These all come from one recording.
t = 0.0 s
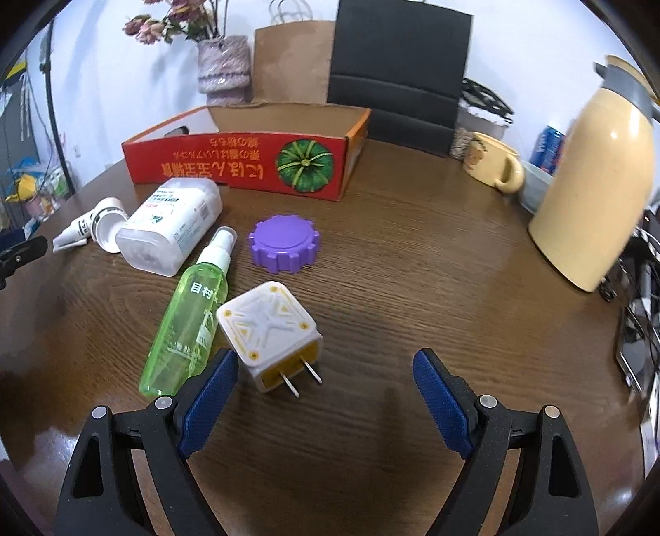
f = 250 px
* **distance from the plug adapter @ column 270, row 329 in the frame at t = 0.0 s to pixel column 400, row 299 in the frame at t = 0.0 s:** 3.8 in
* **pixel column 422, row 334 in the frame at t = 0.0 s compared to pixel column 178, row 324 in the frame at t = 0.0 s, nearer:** pixel column 178, row 324 in the frame at t = 0.0 s
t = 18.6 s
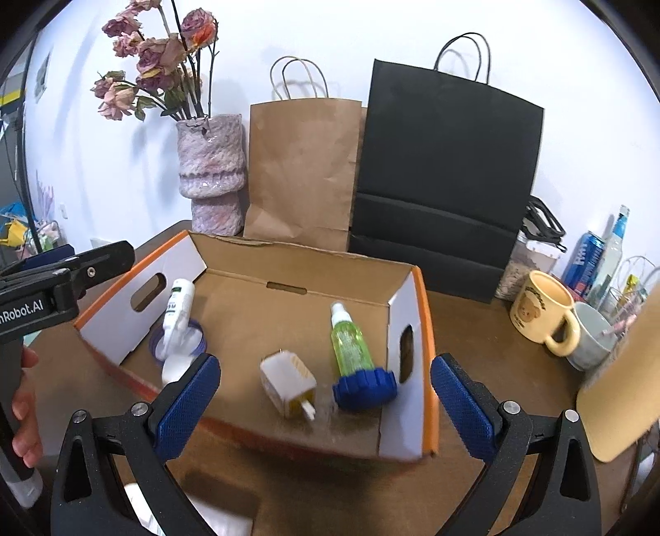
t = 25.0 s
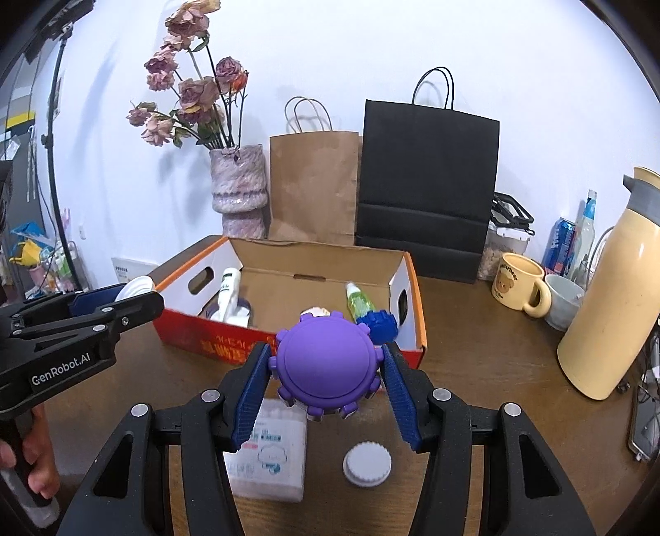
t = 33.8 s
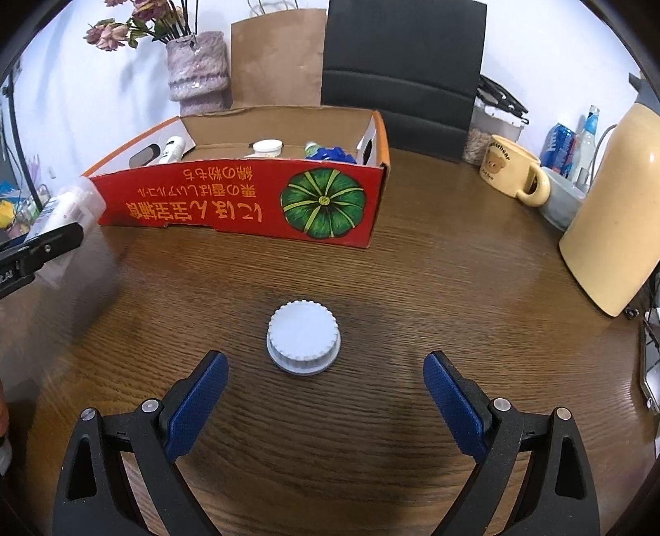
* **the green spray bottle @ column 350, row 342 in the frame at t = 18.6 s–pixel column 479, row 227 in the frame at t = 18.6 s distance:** 9.6 in
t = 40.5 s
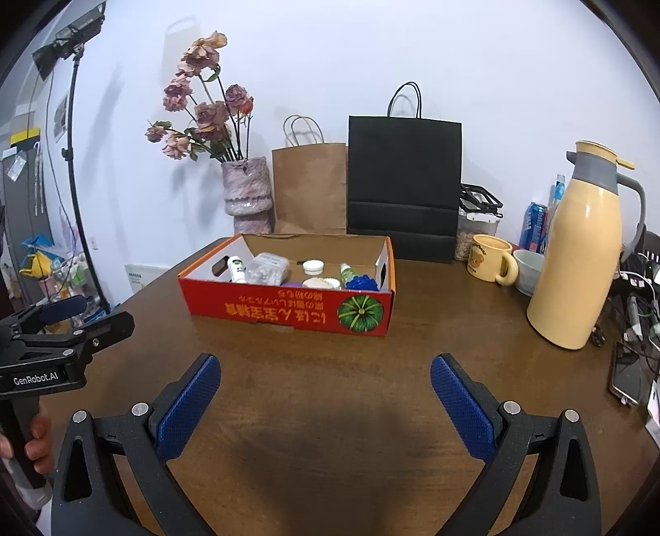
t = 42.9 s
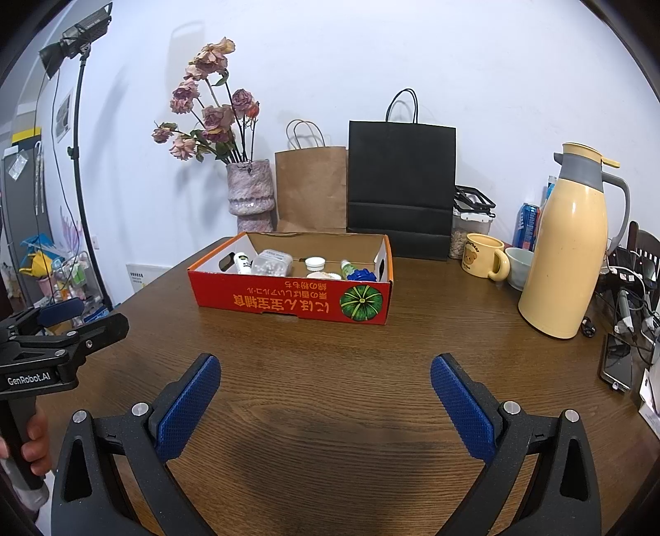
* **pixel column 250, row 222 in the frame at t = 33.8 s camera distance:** 7.5 in
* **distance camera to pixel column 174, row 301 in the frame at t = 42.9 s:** 16.7 in
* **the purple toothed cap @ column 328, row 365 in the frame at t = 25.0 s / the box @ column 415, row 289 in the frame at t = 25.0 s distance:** 8.5 in
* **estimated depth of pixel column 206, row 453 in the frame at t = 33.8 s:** 3.7 in
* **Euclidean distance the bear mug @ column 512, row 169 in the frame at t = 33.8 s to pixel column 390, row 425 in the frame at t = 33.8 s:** 15.0 in
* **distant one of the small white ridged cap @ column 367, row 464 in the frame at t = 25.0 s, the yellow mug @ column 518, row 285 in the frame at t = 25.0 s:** the yellow mug
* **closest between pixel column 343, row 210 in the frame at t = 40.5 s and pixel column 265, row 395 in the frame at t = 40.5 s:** pixel column 265, row 395 in the frame at t = 40.5 s
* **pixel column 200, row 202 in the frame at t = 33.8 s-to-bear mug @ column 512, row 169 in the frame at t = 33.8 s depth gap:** 3.9 in
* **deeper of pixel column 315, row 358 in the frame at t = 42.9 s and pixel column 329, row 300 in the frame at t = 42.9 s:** pixel column 329, row 300 in the frame at t = 42.9 s
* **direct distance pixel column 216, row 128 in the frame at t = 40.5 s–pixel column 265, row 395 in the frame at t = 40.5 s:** 21.2 in
